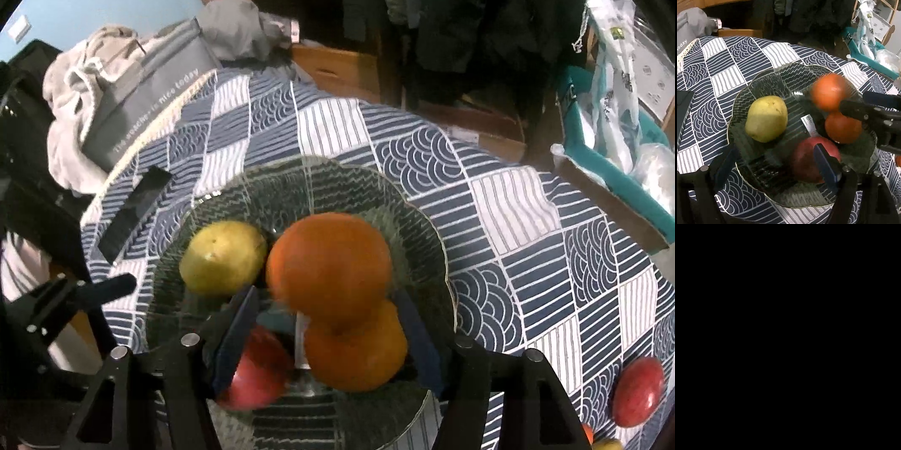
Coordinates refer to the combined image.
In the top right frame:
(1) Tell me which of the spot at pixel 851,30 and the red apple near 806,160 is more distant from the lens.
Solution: The spot at pixel 851,30 is the more distant one.
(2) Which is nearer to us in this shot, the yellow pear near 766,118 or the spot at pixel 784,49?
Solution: The yellow pear near 766,118 is nearer.
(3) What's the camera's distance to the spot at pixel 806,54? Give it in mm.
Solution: It's roughly 279 millimeters from the lens.
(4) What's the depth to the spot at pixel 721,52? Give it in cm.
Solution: Somewhere near 25.6 centimeters.
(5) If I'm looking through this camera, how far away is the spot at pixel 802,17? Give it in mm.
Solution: I'd say 364 millimeters.
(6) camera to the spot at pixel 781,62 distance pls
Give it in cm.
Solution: Looks like 25.9 centimeters.
